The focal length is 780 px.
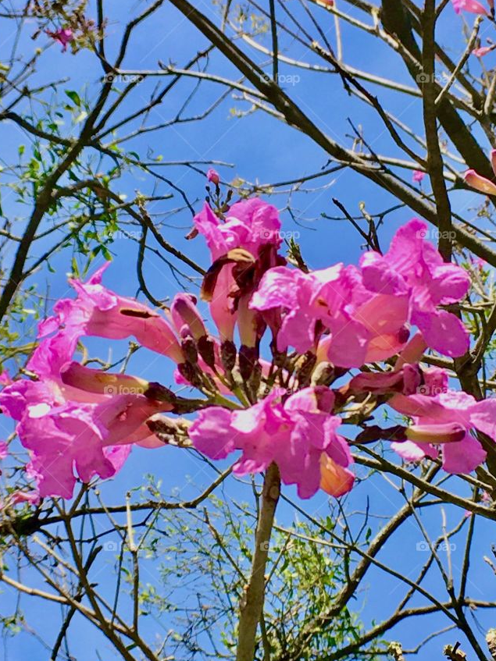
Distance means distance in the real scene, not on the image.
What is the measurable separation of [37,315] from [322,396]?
3609mm

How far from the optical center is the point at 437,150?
188cm

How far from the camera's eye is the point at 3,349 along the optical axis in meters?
4.16

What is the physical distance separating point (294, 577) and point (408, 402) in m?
2.91

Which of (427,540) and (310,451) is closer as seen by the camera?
(310,451)

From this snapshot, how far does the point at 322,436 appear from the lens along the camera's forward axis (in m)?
0.82

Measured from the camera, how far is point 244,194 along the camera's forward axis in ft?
10.9

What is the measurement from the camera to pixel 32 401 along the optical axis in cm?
101

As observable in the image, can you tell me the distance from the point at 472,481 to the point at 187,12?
6.79 ft

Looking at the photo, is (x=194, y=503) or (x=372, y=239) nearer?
(x=372, y=239)

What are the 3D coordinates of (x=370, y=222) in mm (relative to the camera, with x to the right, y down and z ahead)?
(262, -232, 1659)

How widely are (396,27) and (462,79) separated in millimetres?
501

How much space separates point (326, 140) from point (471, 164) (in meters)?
0.58

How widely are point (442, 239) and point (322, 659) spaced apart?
8.07 feet

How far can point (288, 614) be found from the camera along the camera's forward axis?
3.68 meters

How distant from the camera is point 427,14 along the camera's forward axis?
1.97 m

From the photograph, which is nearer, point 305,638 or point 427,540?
point 427,540

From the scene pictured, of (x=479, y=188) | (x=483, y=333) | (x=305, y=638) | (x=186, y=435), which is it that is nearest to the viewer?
(x=186, y=435)

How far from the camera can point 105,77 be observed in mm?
3255

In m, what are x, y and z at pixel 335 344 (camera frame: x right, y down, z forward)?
(0.10, 0.02, 0.88)

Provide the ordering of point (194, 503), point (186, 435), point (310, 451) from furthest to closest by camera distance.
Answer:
point (194, 503) > point (186, 435) > point (310, 451)

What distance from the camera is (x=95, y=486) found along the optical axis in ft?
8.53

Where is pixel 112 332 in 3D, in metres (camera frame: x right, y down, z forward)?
(-0.19, 0.00, 1.06)
